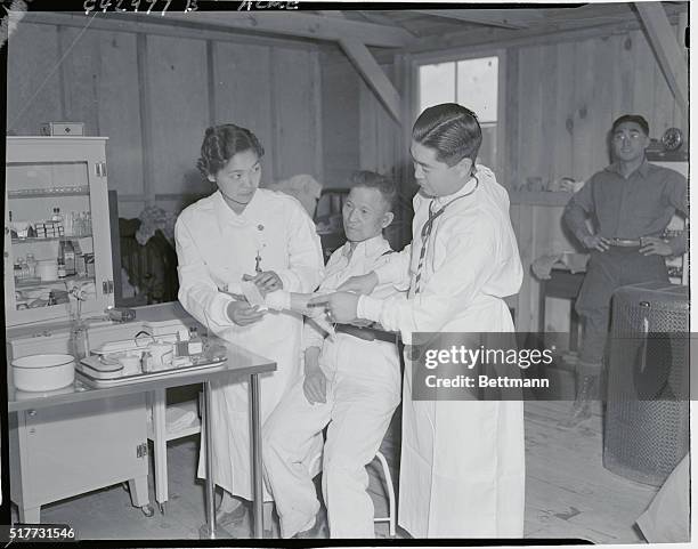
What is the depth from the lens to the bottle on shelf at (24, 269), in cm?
313.1
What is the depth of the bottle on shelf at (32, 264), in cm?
315.2
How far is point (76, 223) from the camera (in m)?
3.225
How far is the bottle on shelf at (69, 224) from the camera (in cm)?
322.1
